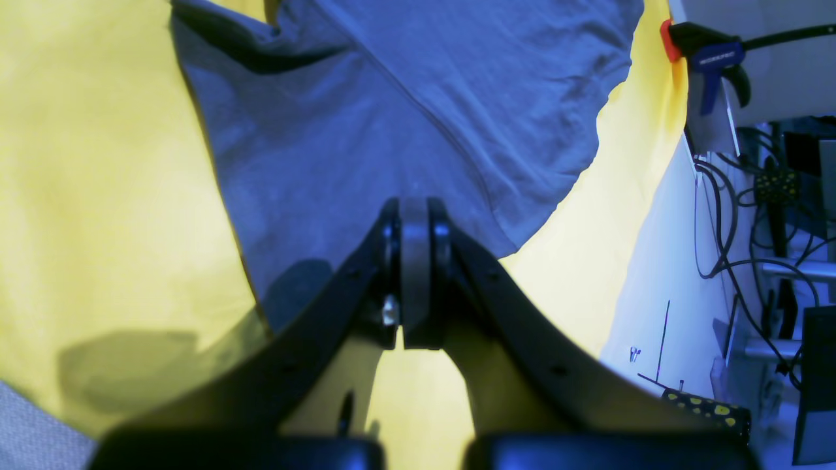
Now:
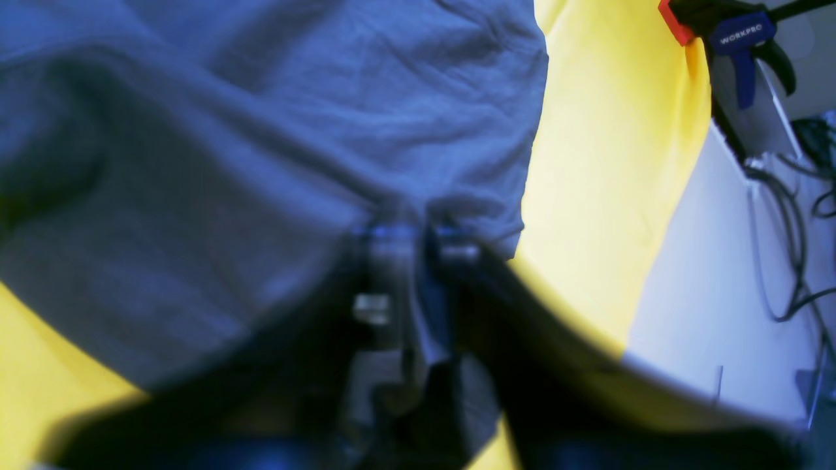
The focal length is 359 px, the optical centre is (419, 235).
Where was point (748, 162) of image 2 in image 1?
[696, 156]
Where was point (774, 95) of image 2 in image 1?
[729, 107]
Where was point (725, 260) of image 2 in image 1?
[680, 228]
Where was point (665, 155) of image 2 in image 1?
[655, 143]
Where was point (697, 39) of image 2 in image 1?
[682, 58]
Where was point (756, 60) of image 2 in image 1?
[721, 78]
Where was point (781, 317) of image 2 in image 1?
[706, 275]
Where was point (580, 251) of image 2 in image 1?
[608, 203]
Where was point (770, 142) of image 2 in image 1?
[715, 143]
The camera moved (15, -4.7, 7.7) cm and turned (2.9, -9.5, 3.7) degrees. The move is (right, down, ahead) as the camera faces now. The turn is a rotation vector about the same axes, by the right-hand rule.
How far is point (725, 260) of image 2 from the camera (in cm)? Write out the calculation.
In image 1: (680, 228)
Lens distortion: small
Without the rotation = (680, 228) rotated by (-2.9, 9.5, -3.7) degrees = (784, 225)
Shift in x = 784 − 725 = 59 px
Pixels from centre = 784 − 419 = 365 px
Depth = (focal length × move right − pixels from centre × move ahead) ÷ shift = (359 × 15 − 365 × 7.7) ÷ 59 = (5385 − 2810.5) ÷ 59 = 2574.5 ÷ 59 = 43.6 cm
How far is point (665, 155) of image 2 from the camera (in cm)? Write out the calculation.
In image 1: (655, 143)
Lens distortion: small
Without the rotation = (655, 143) rotated by (-2.9, 9.5, -3.7) degrees = (740, 132)
Shift in x = 740 − 665 = 75 px
Pixels from centre = 740 − 419 = 321 px
Depth = (focal length × move right − pixels from centre × move ahead) ÷ shift = (359 × 15 − 321 × 7.7) ÷ 75 = (5385 − 2471.7) ÷ 75 = 2913.3 ÷ 75 = 38.8 cm
